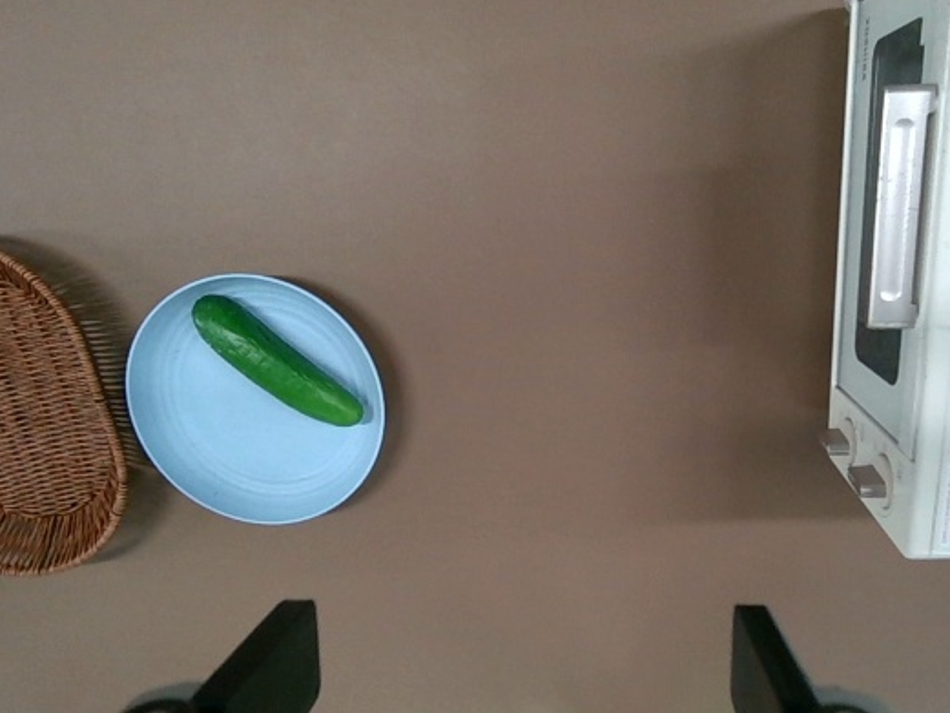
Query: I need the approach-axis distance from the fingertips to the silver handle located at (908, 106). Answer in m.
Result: Approximately 0.244 m
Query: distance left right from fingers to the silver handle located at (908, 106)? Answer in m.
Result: Right 0.184 m
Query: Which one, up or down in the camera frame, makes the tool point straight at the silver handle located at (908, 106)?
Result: Up
